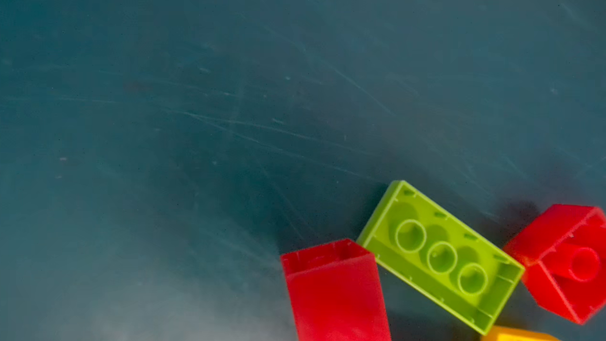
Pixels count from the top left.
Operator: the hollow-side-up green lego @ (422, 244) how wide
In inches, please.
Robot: 1.3 in, roughly.
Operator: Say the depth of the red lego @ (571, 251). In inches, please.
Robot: I'd say 5.0 in.
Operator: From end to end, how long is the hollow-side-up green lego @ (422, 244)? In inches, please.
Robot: 2.5 in or so.
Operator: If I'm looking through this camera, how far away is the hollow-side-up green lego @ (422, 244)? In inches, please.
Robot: It's about 5.2 in away.
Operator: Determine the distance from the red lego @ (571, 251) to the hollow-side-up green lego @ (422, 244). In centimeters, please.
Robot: Somewhere around 5.8 cm.
